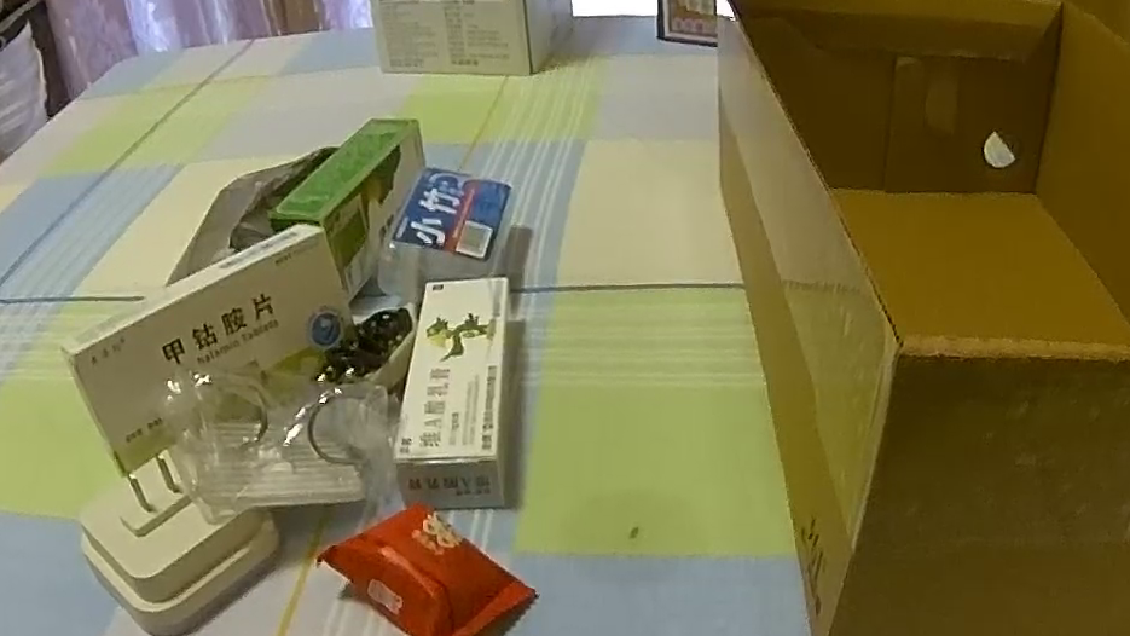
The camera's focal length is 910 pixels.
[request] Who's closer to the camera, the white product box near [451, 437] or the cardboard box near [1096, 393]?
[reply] The cardboard box is closest.
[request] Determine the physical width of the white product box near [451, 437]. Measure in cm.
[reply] My estimate is 4.0 centimeters.
